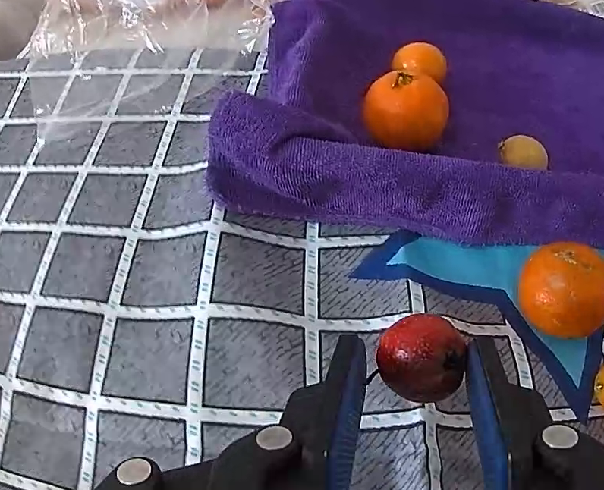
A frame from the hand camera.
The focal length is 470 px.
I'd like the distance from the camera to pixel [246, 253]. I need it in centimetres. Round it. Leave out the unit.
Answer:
19
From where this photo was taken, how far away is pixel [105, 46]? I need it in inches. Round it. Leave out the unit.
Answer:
11
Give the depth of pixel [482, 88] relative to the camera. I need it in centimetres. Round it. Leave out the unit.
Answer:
26
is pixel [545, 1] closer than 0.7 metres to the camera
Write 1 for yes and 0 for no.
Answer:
1
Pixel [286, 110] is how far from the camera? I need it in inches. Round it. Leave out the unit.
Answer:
7
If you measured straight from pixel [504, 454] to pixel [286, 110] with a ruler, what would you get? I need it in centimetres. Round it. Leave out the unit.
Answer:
15
